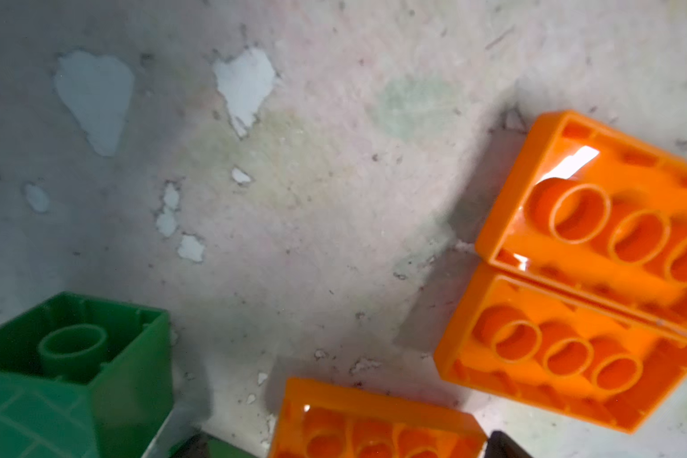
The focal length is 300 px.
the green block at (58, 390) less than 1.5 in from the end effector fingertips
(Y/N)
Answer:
N.
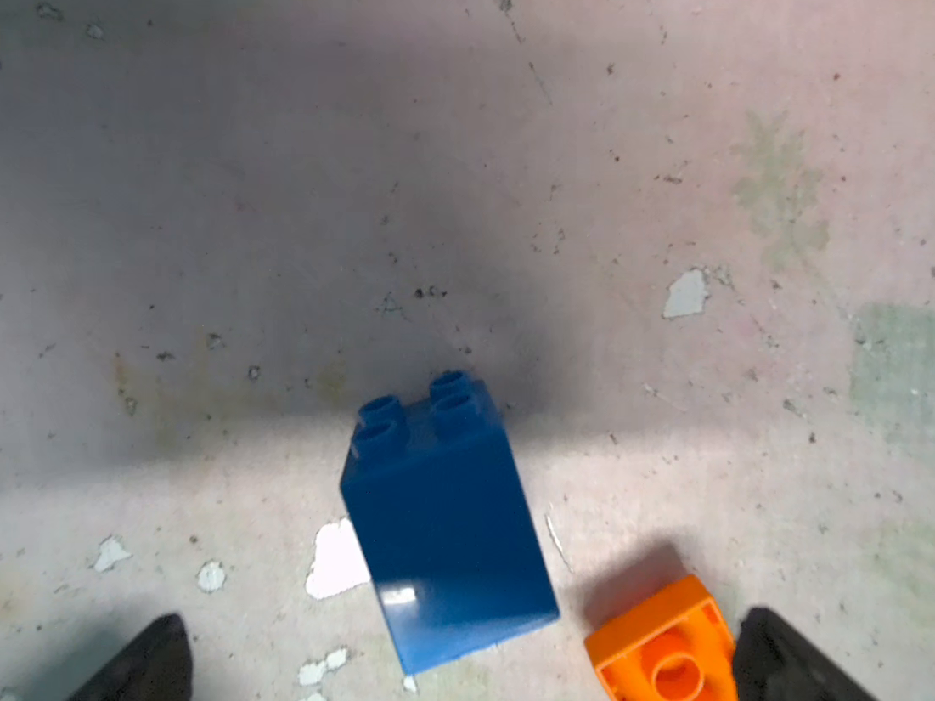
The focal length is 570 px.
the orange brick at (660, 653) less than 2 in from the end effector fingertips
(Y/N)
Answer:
N.
